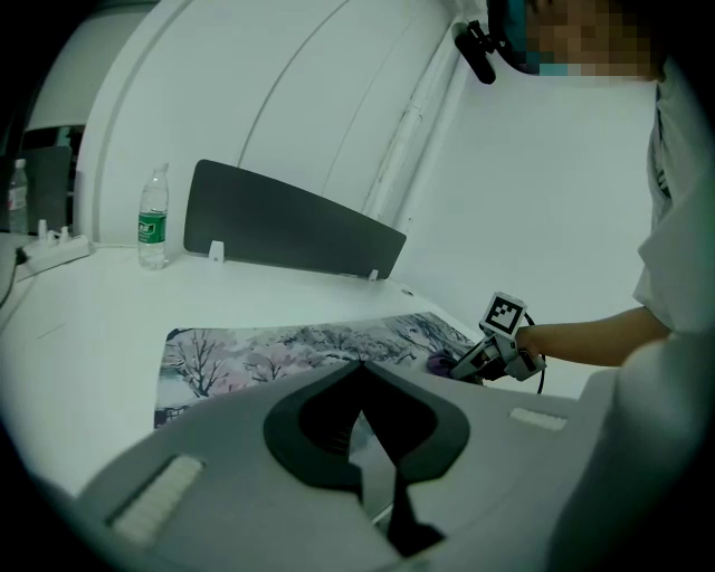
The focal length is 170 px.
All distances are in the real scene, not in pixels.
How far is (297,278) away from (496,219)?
2.927ft

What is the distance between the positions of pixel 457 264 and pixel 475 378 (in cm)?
63.5

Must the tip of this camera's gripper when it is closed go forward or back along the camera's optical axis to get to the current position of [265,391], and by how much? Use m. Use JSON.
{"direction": "back", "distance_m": 0.048}

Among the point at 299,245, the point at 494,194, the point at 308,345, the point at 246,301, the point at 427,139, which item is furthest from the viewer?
the point at 427,139

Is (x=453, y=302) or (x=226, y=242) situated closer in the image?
(x=226, y=242)

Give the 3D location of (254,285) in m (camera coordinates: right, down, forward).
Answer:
(-0.259, 0.011, 0.372)

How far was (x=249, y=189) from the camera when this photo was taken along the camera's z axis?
1.165 ft

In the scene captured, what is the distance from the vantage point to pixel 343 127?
499 millimetres

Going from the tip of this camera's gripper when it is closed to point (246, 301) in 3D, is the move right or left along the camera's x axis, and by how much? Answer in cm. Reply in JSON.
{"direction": "left", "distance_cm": 24.3}

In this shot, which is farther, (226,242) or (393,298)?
(393,298)

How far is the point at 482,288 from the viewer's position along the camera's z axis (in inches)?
27.20

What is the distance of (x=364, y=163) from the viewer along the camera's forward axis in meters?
0.622

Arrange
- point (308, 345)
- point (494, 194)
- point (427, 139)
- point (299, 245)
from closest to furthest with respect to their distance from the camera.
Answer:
point (308, 345) → point (299, 245) → point (494, 194) → point (427, 139)

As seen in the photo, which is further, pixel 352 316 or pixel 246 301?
pixel 352 316

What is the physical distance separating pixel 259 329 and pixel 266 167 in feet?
1.641

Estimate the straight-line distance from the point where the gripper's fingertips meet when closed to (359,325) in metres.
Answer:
0.294

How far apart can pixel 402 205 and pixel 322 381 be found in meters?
0.883

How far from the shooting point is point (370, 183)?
2.246 ft

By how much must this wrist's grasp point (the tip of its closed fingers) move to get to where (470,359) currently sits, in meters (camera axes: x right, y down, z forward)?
(0.199, 0.093, 0.156)

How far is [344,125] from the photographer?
496 mm

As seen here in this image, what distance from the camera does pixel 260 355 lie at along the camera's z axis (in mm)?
215

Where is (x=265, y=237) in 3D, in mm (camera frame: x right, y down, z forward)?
(-274, -126, 441)

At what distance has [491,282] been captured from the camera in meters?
0.664

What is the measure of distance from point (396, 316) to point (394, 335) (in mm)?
114

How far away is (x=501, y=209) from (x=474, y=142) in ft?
1.438

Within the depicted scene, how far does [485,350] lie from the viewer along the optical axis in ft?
0.829

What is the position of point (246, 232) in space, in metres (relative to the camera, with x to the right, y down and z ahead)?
(-0.314, -0.133, 0.404)
